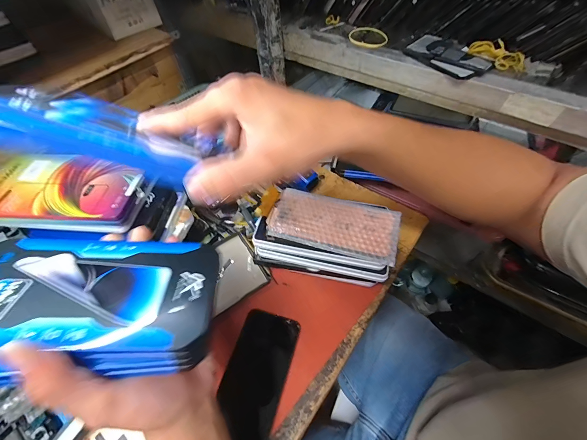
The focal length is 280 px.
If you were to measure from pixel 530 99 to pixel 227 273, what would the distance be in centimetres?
41.5

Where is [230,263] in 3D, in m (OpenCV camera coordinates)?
(-0.095, 0.066, 0.425)

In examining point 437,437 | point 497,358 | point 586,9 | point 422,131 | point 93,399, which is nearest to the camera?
point 93,399

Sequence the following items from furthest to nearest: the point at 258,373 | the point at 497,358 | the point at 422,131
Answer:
1. the point at 497,358
2. the point at 258,373
3. the point at 422,131

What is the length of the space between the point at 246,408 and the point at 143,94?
2.020 ft

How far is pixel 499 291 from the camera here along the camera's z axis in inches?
21.45

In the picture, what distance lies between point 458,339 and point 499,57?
0.784 m

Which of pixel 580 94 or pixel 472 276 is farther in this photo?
pixel 472 276

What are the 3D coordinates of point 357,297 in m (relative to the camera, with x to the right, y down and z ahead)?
(0.090, 0.109, 0.393)

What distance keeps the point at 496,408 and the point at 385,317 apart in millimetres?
265

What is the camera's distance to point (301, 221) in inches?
15.05

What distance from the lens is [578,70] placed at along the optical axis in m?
0.270

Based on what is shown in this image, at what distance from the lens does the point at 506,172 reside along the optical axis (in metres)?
0.267

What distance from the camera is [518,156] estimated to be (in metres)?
0.265

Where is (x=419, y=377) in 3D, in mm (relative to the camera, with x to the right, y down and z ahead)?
(208, 260, 461)

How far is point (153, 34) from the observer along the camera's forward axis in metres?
0.479

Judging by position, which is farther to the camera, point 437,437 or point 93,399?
point 437,437

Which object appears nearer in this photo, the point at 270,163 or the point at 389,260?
the point at 270,163

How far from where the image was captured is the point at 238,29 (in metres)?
0.482

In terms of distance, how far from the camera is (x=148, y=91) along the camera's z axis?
54.7cm

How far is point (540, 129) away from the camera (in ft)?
0.968

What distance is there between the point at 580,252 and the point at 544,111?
5.76 inches

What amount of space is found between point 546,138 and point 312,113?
27.8 cm
